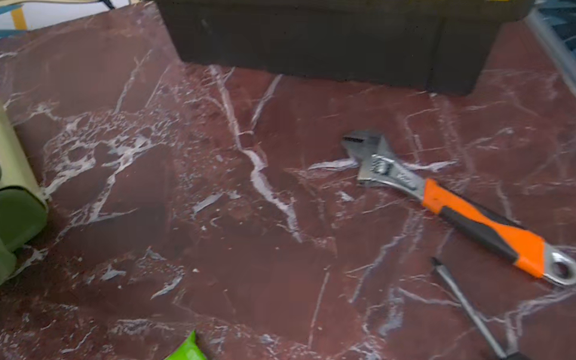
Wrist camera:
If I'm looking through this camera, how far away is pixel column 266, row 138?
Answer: Around 433 mm.
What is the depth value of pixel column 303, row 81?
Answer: Around 467 mm.
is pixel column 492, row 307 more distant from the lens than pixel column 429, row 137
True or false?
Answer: False.
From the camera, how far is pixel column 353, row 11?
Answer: Around 357 mm.
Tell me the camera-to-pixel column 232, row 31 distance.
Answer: Around 432 mm.
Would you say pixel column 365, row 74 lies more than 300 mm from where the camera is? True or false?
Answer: True.
